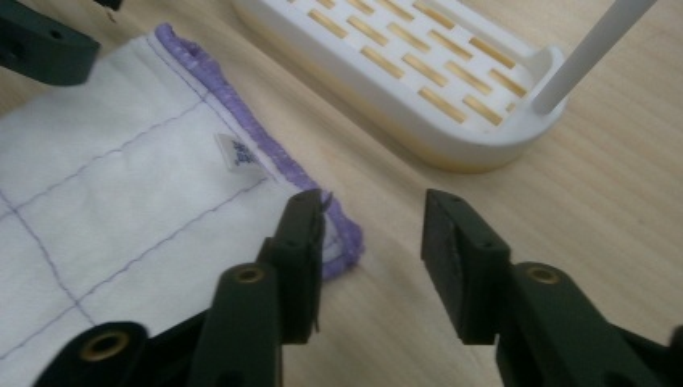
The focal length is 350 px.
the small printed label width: 0.01 meters.
